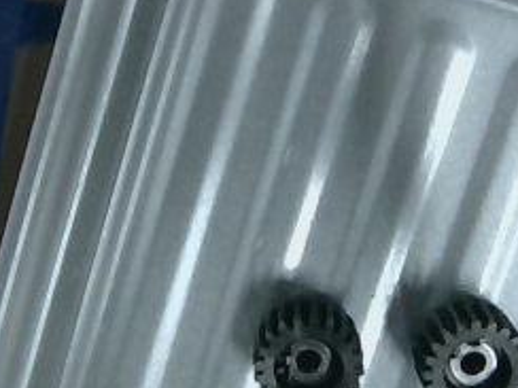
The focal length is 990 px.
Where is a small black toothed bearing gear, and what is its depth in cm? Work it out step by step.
Position in the image: (308, 353)
Edge pixels: (255, 356), (361, 356)
Size in the image = 361 - 255 = 106 px
True size: about 2.1 cm
Distance = focal length * true size / size in the image = 990 * 2.1 / 106 = 19.6 cm
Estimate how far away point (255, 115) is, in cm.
19.5
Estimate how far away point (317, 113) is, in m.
0.195
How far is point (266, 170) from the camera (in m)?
0.197
